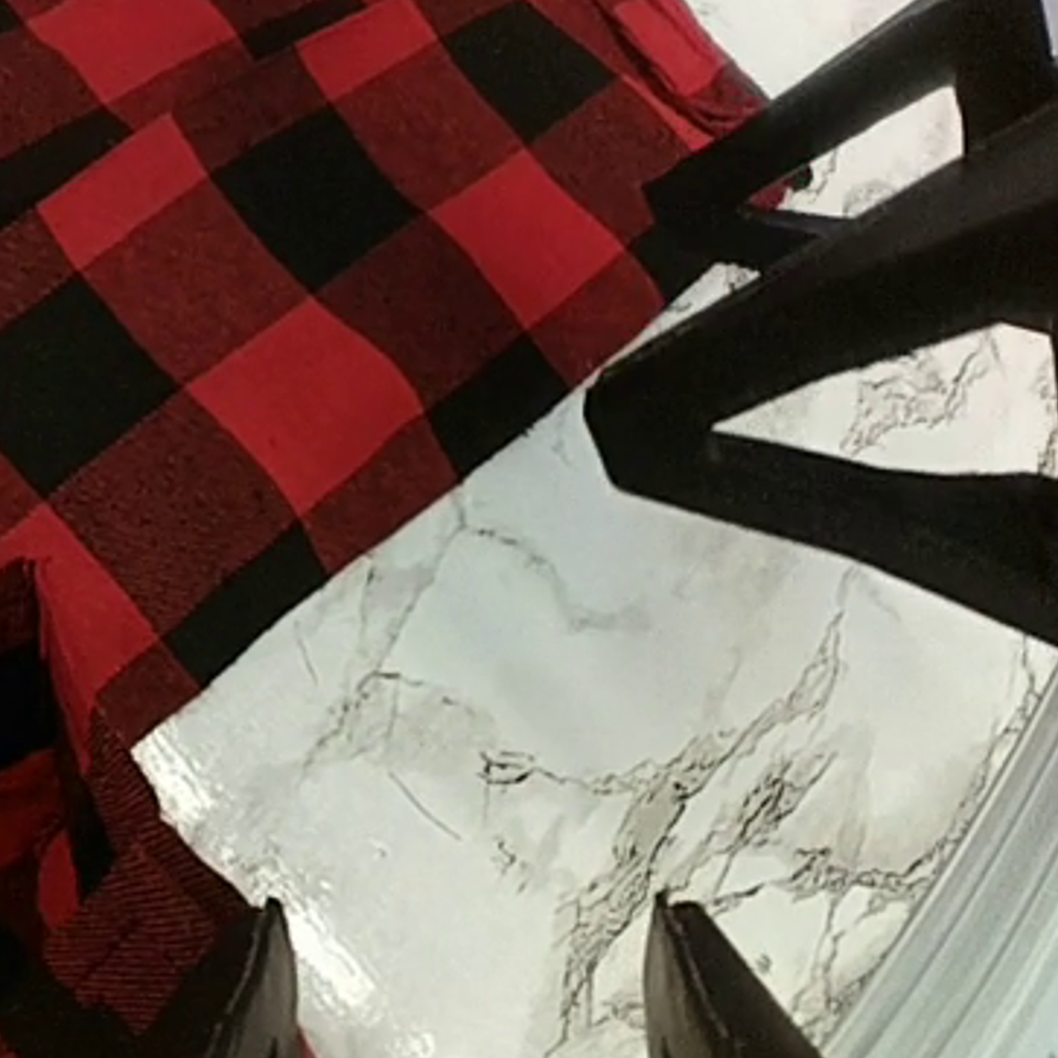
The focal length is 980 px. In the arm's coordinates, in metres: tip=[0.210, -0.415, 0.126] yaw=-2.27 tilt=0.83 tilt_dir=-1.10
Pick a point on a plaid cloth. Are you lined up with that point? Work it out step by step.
Plaid cloth: pixel (83, 153)
Going straight down, the gripper lands at: (264, 852)
Offset right in the image ≈ -0.053 m
Offset up in the image ≈ 0.153 m
Image right, in the arm's axes = (cos(yaw), sin(yaw)) = (cos(-2.27), sin(-2.27)) = (-0.644, -0.765)
Image up, in the arm's axes = (-sin(yaw), cos(yaw)) = (0.765, -0.644)
Move = offset right · image right + offset up · image up = -0.053 · (-0.644, -0.765) + 0.153 · (0.765, -0.644) = (0.151, -0.058) m
Target = tip + move = (0.210, -0.415) + (0.151, -0.058) = (0.361, -0.473) m
Length of the move = √(0.151² + (-0.058)²) = 0.162 m
Lined up (within 0.02 m)? 0.162 ≥ 0.02, so no
